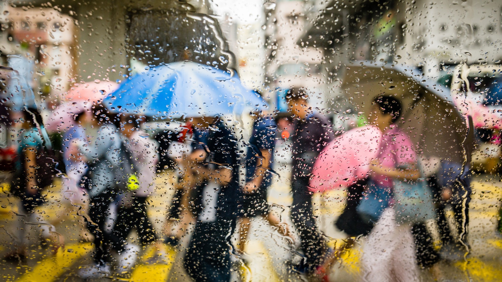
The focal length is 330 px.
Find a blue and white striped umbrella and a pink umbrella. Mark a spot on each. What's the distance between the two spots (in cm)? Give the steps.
Blue and white striped umbrella: pixel (183, 93), depth ≈ 207.9 cm
Pink umbrella: pixel (345, 159), depth ≈ 220.3 cm
Difference across the image ≈ 114.2 cm
Depth difference = 220.3 - 207.9 = 12.4 cm
Distance = √(difference across the image² + depth difference²) = √(114.2² + 12.4²) = 114.9 cm
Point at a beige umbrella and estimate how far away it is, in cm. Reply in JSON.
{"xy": [416, 106], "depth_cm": 218.5}
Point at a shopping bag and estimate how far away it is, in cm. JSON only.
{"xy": [413, 201], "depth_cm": 227.2}
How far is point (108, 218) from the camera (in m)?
2.156
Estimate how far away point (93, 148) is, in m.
2.093
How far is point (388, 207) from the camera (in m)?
2.272
